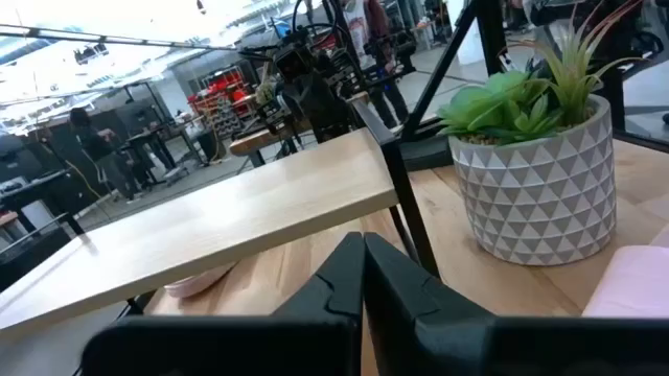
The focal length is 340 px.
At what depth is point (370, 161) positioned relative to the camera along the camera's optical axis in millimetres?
289

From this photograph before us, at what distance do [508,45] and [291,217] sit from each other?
66.6cm

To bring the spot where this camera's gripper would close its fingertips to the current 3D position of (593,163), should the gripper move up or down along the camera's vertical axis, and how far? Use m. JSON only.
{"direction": "up", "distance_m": 0.041}

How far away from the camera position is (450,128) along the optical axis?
1.074 ft

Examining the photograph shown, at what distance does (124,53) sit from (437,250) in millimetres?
4750

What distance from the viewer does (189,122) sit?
4.31m

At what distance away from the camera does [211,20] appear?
389.0 cm

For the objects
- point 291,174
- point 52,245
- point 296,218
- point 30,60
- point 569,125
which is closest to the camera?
point 296,218

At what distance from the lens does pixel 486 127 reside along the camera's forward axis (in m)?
0.29

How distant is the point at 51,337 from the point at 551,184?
3408 mm

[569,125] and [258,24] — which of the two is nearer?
[569,125]

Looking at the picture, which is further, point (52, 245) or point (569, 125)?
point (52, 245)

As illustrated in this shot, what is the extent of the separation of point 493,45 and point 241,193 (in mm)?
622

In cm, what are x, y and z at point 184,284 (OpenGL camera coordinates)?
(-22.3, -13.7, -49.2)

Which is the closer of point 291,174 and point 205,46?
point 291,174

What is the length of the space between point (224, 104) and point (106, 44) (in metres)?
1.46

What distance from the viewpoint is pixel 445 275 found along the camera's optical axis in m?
0.35

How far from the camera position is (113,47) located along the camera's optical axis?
12.907ft

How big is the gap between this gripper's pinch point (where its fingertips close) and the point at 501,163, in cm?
21.1

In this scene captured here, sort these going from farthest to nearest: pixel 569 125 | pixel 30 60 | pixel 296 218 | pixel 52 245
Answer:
pixel 30 60, pixel 52 245, pixel 569 125, pixel 296 218

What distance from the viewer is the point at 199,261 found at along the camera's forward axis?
9.61 inches

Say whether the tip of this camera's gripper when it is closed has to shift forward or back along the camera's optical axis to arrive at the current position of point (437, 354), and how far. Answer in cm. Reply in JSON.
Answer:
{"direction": "back", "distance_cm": 5.9}

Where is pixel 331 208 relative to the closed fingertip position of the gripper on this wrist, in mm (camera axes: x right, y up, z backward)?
(-14, 7, -125)

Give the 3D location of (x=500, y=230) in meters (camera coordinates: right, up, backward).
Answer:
(0.150, -0.036, -0.310)

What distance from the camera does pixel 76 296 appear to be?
25.8 cm

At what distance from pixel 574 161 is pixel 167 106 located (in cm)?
468.4

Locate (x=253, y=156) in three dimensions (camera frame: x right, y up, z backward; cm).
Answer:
(-46.9, 19.8, -191.0)
